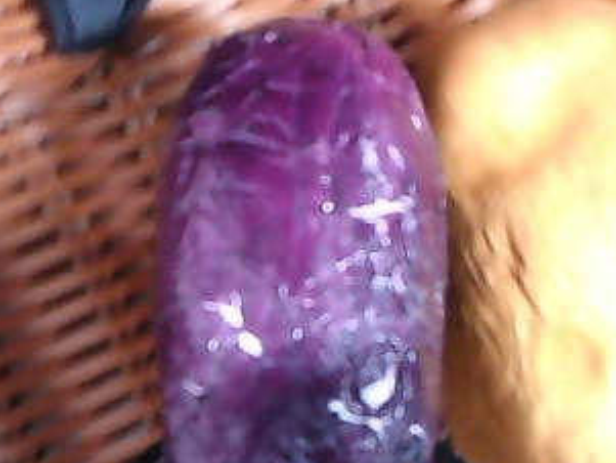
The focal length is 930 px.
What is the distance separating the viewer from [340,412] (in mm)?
92

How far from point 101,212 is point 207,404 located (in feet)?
0.30

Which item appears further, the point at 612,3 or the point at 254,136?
the point at 612,3

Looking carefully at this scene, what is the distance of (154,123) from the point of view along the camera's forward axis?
178mm

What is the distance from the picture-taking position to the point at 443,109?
0.15 metres

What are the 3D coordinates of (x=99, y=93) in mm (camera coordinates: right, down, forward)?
(-39, -26, 176)

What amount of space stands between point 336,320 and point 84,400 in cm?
9.8

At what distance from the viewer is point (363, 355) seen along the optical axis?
0.301 ft

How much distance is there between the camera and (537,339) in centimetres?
13.4

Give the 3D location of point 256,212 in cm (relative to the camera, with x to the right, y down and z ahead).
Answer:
(-0.5, -0.2, 9.0)

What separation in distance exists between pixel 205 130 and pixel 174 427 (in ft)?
0.10

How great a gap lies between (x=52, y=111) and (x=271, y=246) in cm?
9.9

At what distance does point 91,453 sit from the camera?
174 millimetres

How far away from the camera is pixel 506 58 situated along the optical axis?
0.15 meters

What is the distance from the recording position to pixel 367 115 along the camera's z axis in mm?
93

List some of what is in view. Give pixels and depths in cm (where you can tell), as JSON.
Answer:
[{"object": "potato", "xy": [606, 314]}, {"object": "eggplant", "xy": [299, 353], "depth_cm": 9.0}]
